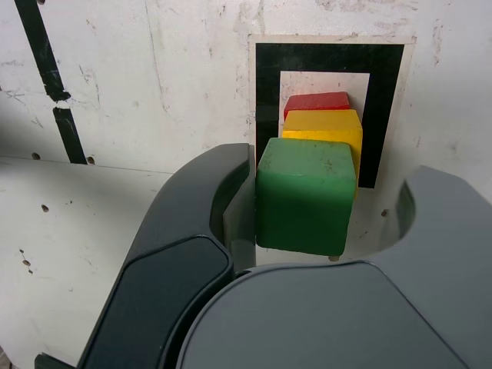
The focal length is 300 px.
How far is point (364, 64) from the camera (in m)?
0.20
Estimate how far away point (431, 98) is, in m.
0.20
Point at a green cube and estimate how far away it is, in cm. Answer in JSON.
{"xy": [304, 197], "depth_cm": 11.6}
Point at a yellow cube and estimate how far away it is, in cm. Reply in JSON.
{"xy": [326, 122], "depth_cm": 15.7}
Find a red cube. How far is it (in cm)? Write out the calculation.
Location: (317, 100)
Edge pixels: (284, 108), (348, 97)
Span in the image = √((348 − 284)² + (108 − 97)²) = 65 px
Real span ≈ 4.3 cm
Distance from the camera = focal length × real span / span in the image = 300 × 4.3 / 65 = 19.8 cm
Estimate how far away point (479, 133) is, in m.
0.20
